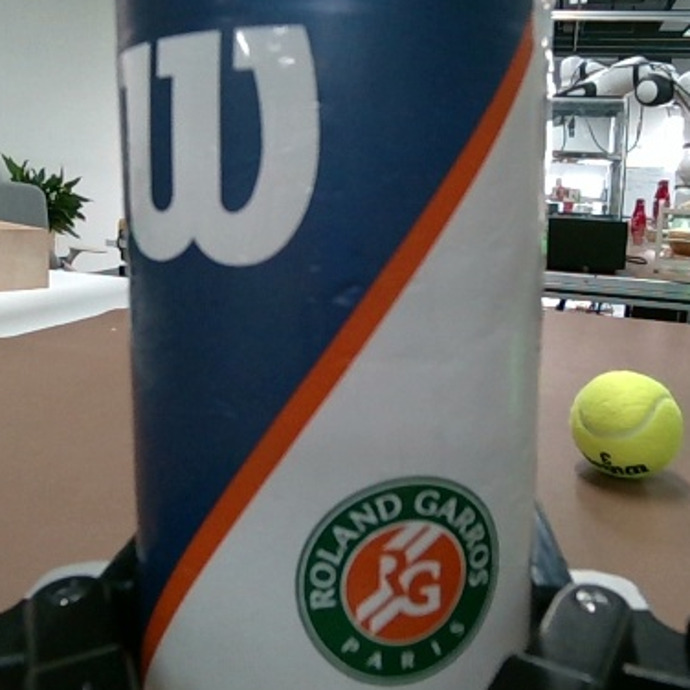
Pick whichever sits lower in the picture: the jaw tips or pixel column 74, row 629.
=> In the picture, pixel column 74, row 629 appears lower than the jaw tips.
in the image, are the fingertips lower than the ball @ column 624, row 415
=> Yes.
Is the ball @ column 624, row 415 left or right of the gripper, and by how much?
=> About 14.9 cm to the right.
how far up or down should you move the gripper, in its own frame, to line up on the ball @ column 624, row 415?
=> Shift 4.3 cm down.
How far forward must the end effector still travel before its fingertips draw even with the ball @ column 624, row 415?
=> The ball @ column 624, row 415 is 26.6 cm ahead.
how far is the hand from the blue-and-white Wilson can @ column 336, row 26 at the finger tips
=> Distance is 12.2 cm.
